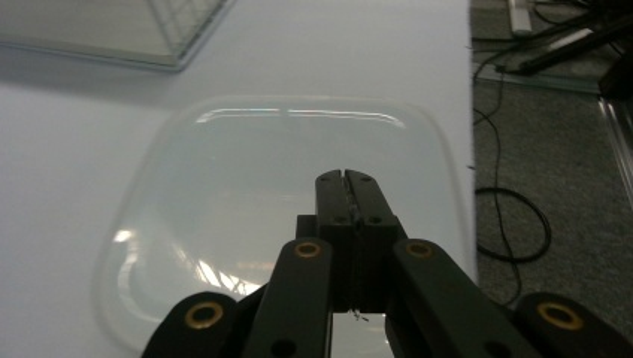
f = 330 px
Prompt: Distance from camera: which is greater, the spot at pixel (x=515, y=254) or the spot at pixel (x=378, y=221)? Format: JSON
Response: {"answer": "spot at pixel (x=515, y=254)"}

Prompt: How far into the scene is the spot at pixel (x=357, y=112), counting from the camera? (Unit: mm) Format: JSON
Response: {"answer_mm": 237}

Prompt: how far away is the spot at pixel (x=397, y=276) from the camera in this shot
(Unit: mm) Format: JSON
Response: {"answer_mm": 71}

